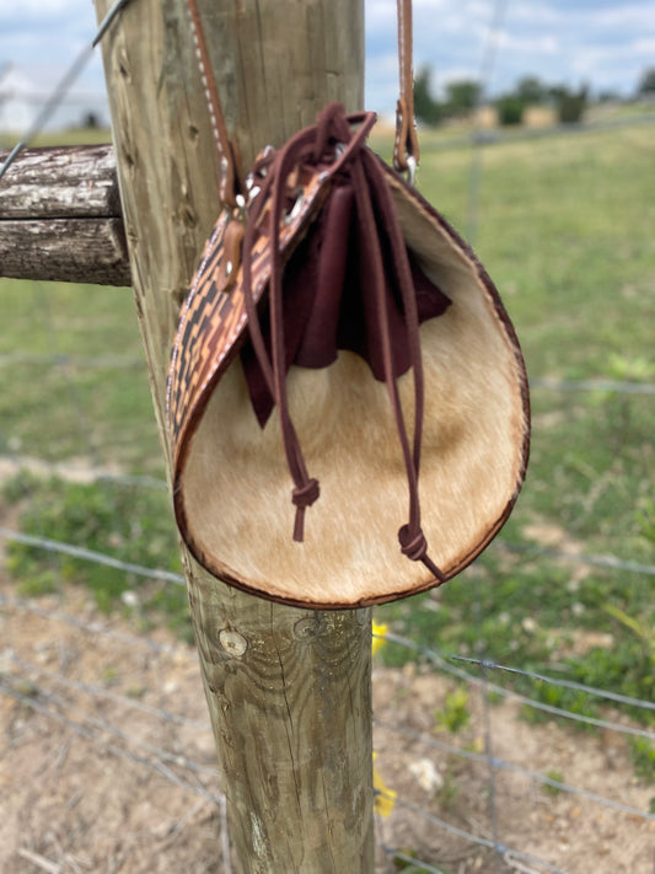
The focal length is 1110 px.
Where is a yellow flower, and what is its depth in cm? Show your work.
Pixel: (382, 794)
Edges: (374, 752), (387, 815)
Span in the image = √((387 - 374)² + (815 - 752)²) = 64 px
Actual span ≈ 5.4 cm
Depth = focal length · actual span / span in the image = 1110 · 5.4 / 64 = 93.7 cm
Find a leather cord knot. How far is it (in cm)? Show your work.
Pixel: (302, 504)
Edges: (295, 540), (310, 477)
Span in the image = √((310 - 295)² + (540 - 477)²) = 65 px
Actual span ≈ 3.6 cm
Depth = focal length · actual span / span in the image = 1110 · 3.6 / 65 = 61.5 cm
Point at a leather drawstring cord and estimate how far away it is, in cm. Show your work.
Pixel: (273, 365)
Edges: (321, 114), (409, 557)
Span in the image = √((409 - 321)² + (557 - 114)²) = 452 px
Actual span ≈ 24.4 cm
Depth = focal length · actual span / span in the image = 1110 · 24.4 / 452 = 59.9 cm
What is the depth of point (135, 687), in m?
1.246
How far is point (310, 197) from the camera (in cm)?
59.0
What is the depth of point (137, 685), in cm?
125.0
